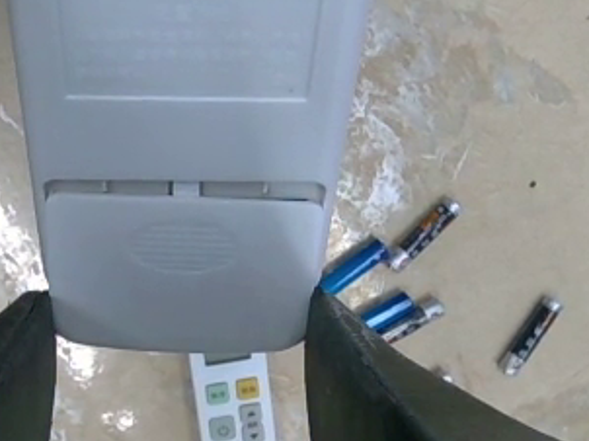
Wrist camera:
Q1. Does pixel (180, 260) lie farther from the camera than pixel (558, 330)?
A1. No

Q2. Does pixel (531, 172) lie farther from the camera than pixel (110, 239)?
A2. Yes

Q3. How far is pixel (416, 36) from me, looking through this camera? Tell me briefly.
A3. Around 14 in.

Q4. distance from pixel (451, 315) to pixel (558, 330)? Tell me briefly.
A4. Close to 2 in.

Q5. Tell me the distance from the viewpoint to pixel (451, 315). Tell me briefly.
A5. 15 in.

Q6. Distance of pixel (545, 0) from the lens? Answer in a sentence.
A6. It's 14 in away.

